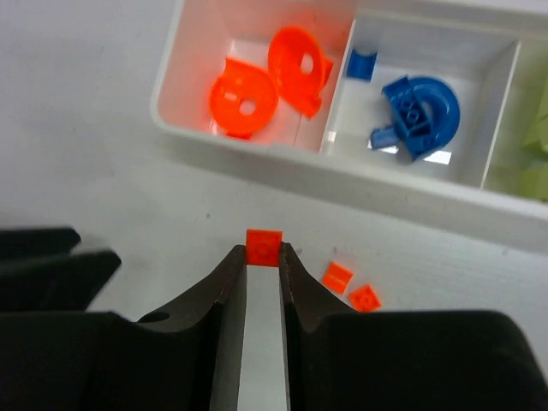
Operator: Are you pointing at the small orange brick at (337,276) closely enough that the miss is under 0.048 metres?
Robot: no
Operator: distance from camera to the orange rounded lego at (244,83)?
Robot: Estimated at 0.23 metres.
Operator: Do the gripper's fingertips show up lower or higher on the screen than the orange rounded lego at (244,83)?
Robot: The gripper's fingertips are lower in the frame.
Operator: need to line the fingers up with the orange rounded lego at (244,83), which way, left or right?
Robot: It's left for the orange rounded lego at (244,83).
